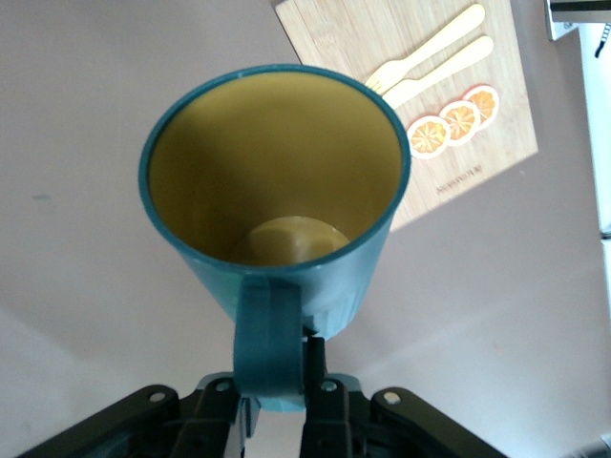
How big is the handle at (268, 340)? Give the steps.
True span ≈ 3.1 cm
Edges: (268, 279), (268, 397)
Span in the image = 397 - 279 = 118 px
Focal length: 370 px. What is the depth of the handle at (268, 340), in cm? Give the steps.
Depth = focal length * true span / span in the image = 370 * 3.1 / 118 = 9.7 cm
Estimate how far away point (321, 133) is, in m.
0.14
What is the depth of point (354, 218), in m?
0.16
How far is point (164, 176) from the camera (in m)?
0.12
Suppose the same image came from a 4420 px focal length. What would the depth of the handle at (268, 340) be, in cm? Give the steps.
Depth = focal length * true span / span in the image = 4420 * 3.1 / 118 = 116.1 cm
